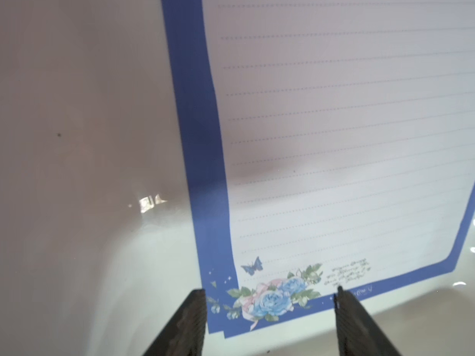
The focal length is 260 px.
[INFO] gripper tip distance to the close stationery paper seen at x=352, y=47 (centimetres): 10.0
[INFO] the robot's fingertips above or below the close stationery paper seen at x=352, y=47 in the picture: below
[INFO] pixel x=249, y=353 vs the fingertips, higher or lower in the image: lower
